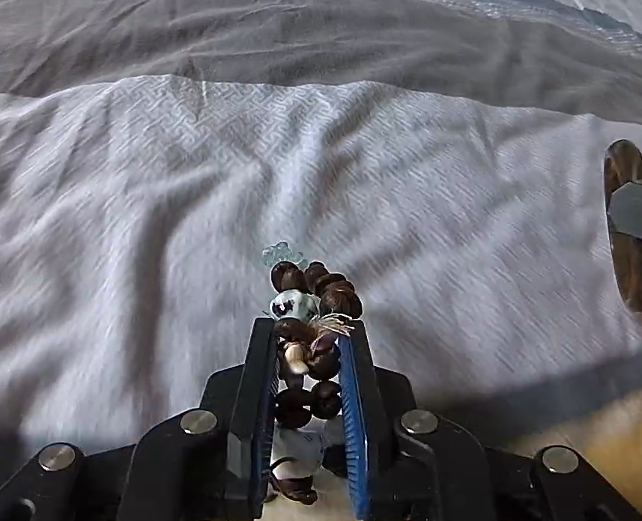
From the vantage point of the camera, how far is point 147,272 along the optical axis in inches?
6.46

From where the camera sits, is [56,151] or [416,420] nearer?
[416,420]

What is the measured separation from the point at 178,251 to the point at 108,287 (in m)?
0.030

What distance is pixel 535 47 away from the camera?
1.169ft

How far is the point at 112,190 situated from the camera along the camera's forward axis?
17.9cm

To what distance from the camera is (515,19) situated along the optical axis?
0.388 meters

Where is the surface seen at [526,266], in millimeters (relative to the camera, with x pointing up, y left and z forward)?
(-5, -98, 206)

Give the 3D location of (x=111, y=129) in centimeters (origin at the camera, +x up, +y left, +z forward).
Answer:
(6.0, 9.9, 19.6)

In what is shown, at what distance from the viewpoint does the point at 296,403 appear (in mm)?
110

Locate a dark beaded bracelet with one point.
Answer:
(314, 296)

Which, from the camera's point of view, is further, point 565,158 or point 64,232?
point 565,158

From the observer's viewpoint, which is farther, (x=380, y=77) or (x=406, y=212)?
(x=380, y=77)

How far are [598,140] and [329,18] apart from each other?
0.714 ft

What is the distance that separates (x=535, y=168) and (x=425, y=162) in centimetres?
7.9

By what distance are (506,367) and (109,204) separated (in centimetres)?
17.4

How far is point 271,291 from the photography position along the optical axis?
172mm

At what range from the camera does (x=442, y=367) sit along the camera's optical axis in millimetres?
168

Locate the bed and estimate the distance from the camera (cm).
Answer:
(224,42), 25.1 cm

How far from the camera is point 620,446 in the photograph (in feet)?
0.527
